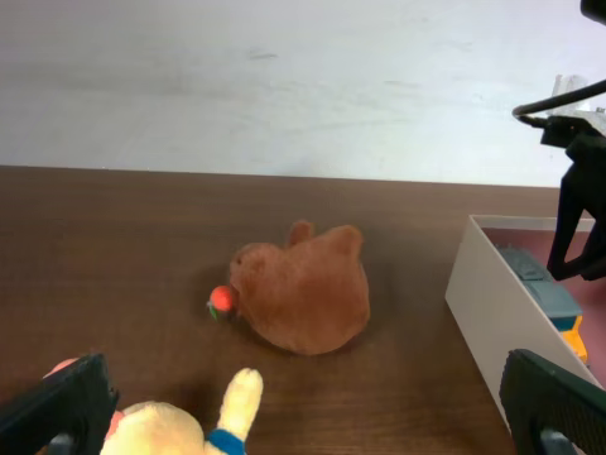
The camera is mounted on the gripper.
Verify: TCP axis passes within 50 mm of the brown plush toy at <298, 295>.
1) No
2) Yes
1
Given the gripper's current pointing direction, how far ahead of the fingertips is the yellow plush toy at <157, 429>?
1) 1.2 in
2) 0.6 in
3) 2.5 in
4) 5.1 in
3
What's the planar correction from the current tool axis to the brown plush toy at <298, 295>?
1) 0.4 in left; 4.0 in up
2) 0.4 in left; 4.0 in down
2
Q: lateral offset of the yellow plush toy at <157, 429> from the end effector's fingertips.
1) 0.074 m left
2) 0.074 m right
1
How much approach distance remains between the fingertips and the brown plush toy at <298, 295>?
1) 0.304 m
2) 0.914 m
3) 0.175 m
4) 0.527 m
3
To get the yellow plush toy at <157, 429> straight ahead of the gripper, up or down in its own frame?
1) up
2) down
2
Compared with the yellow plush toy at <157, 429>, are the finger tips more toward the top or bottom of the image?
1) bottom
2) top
2
